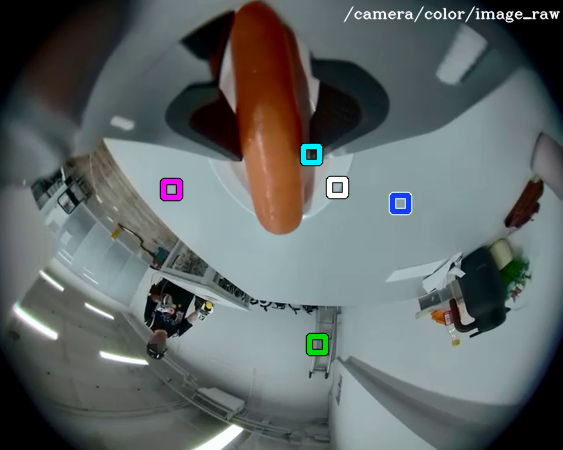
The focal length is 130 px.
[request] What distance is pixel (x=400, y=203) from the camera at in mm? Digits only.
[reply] 123
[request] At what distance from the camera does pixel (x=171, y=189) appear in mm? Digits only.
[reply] 163
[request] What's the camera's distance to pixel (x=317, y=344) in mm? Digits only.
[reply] 2014
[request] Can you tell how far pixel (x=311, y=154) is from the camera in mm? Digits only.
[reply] 102
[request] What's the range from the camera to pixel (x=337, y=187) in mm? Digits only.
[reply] 116
